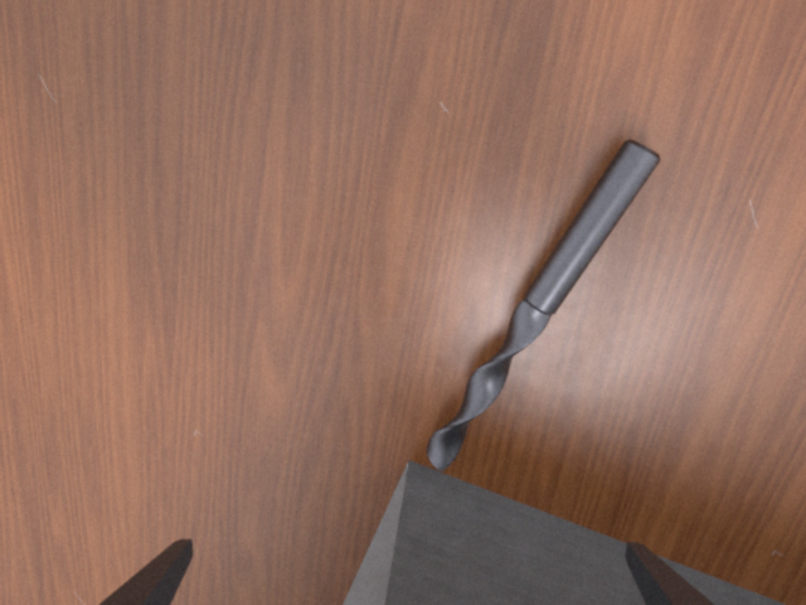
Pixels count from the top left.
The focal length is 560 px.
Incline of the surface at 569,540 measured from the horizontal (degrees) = 90
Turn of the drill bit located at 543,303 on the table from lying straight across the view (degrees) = 62
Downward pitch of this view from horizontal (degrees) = 69
